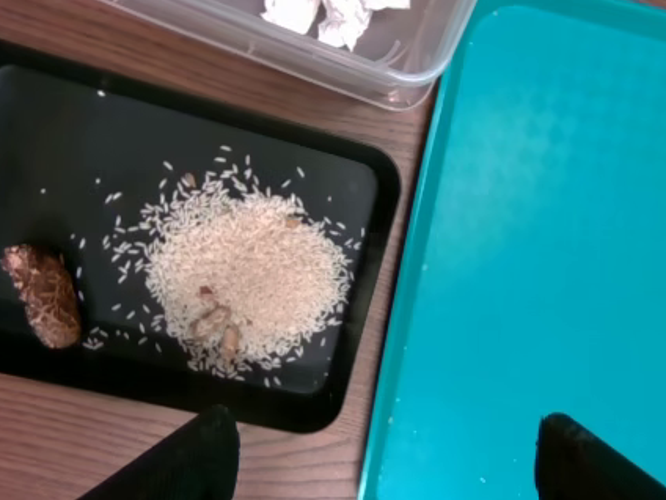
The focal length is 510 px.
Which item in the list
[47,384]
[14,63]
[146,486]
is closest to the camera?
[146,486]

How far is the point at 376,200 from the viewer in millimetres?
344

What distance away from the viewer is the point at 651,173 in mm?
345

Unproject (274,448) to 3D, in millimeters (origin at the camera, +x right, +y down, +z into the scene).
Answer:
(-41, 142, 370)

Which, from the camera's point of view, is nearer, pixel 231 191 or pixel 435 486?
pixel 231 191

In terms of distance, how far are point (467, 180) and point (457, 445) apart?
196 mm

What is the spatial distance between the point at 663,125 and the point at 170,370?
0.386 m

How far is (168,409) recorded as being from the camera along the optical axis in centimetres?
36.5

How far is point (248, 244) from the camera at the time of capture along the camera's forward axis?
34.5cm

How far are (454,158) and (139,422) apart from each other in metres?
0.283

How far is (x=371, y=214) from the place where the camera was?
0.345 meters

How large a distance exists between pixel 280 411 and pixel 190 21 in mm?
259

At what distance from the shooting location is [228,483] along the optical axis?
95 mm

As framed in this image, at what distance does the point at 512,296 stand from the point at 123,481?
0.328 meters

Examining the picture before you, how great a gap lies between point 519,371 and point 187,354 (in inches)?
9.26

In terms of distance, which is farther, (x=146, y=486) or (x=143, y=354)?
(x=143, y=354)

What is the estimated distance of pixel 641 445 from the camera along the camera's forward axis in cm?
37.2

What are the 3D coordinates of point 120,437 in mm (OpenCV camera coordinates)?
(-145, 130, 368)

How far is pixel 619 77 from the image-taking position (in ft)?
1.102

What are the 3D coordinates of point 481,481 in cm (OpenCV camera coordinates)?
(11.3, 17.6, 37.4)

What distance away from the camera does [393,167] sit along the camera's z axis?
0.331m

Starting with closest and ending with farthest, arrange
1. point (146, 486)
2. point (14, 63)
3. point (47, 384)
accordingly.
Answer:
point (146, 486)
point (14, 63)
point (47, 384)
